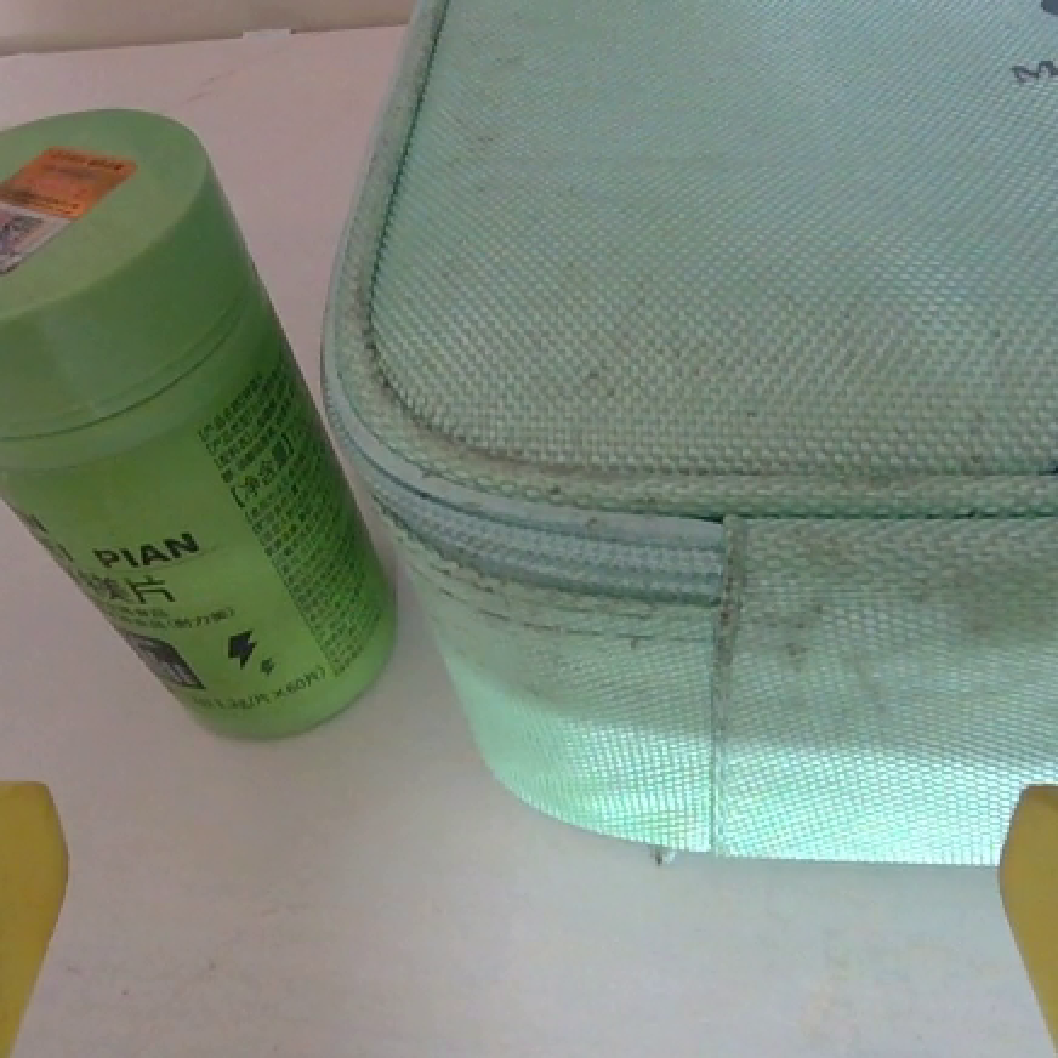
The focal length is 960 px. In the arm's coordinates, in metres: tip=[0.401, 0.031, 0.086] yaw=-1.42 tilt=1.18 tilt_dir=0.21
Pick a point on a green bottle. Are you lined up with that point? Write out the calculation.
Green bottle: pixel (137, 423)
Going straight down, the gripper lands at: (592, 1009)
Error right in the picture ~ -0.050 m
Error up in the picture ~ 0.050 m
Picture right, in the arm's axes = (cos(yaw), sin(yaw)) = (cos(-1.42), sin(-1.42)) = (0.150, -0.989)
Picture up, in the arm's axes = (-sin(yaw), cos(yaw)) = (0.989, 0.150)
Move = error right * picture right + error up * picture up = -0.050 * (0.150, -0.989) + 0.050 * (0.989, 0.150) = (0.042, 0.057) m
New position = tip + move = (0.401, 0.031) + (0.042, 0.057) = (0.443, 0.088) m
Distance to move = sqrt(0.042**2 + 0.057**2) = 0.071 m
Lined up (within 0.02 m)? 0.071 >= 0.02, so no
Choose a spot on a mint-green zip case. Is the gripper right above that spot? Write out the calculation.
Mint-green zip case: pixel (840, 399)
Going straight down, the gripper lands at: (592, 1009)
Error right in the picture ~ 0.035 m
Error up in the picture ~ 0.039 m
Picture right, in the arm's axes = (cos(yaw), sin(yaw)) = (cos(-1.42), sin(-1.42)) = (0.150, -0.989)
Picture up, in the arm's axes = (-sin(yaw), cos(yaw)) = (0.989, 0.150)
Move = error right * picture right + error up * picture up = 0.035 * (0.150, -0.989) + 0.039 * (0.989, 0.150) = (0.044, -0.029) m
New position = tip + move = (0.401, 0.031) + (0.044, -0.029) = (0.445, 0.002) m
Distance to move = sqrt(0.044**2 + (-0.029)**2) = 0.053 m
Lined up (within 0.02 m)? 0.053 >= 0.02, so no
